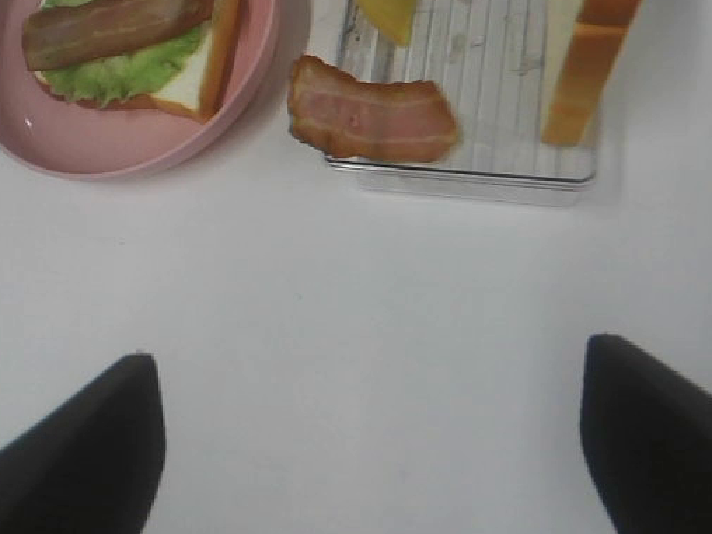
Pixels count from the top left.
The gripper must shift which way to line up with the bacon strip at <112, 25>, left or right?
Left.
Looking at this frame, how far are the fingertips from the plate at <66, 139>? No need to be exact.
~37 cm.
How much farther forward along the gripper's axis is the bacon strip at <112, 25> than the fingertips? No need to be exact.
~34 cm.
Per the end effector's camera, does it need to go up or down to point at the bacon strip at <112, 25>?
Up.
